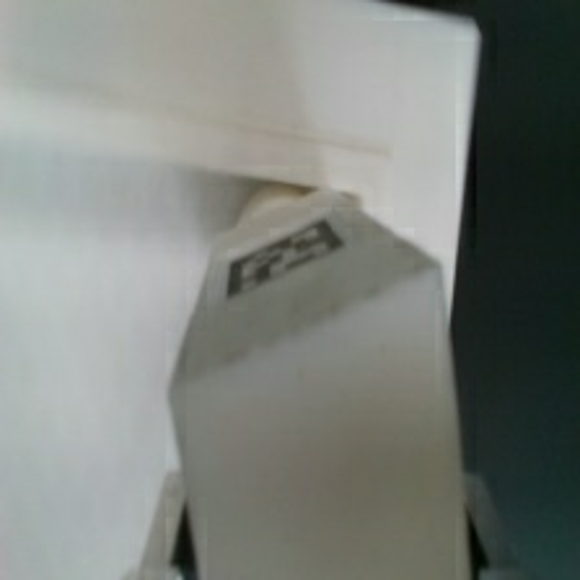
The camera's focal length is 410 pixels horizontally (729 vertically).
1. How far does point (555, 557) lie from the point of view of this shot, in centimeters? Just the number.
16.0
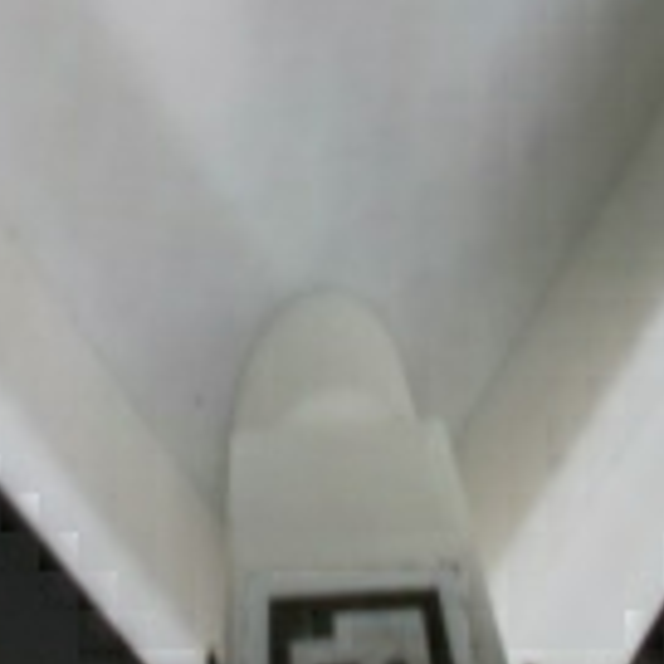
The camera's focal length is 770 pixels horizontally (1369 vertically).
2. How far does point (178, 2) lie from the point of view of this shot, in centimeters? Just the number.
12.5
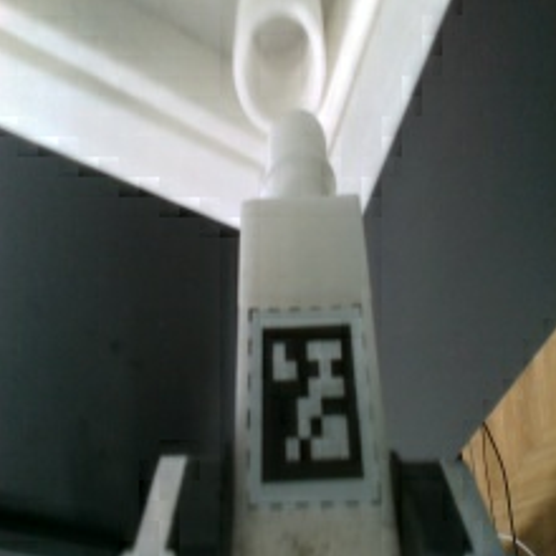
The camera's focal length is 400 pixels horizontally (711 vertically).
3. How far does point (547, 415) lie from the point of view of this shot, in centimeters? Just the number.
110.1
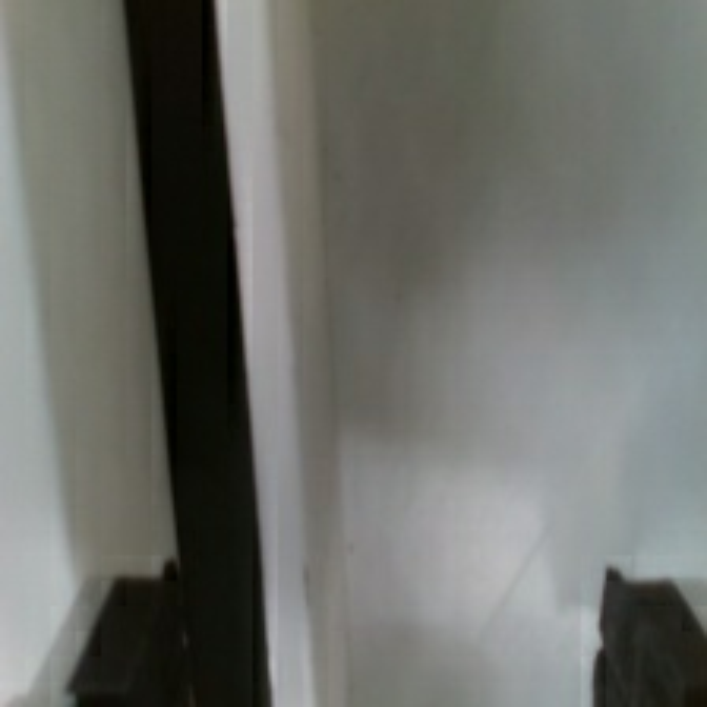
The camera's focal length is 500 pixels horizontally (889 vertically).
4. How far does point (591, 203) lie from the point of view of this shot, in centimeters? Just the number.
8.5
